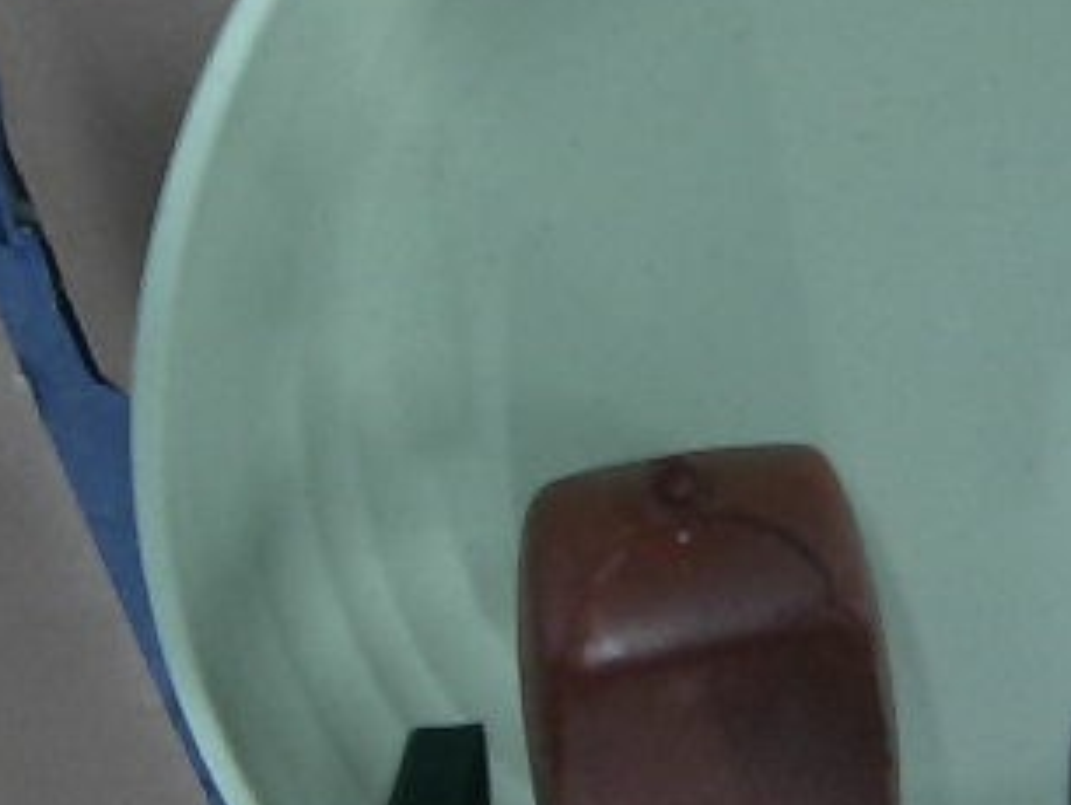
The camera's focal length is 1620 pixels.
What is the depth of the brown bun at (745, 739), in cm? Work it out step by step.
Physical size ~ 3.4 cm
Endpoints: (532, 780), (893, 712)
Apparent size = sqrt((893 - 532)**2 + (780 - 712)**2) = 367 px
Depth = focal length * physical size / apparent size = 1620 * 3.4 / 367 = 15.0 cm
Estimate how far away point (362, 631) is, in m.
0.18
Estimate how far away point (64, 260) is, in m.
0.17
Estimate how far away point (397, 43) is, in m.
0.16
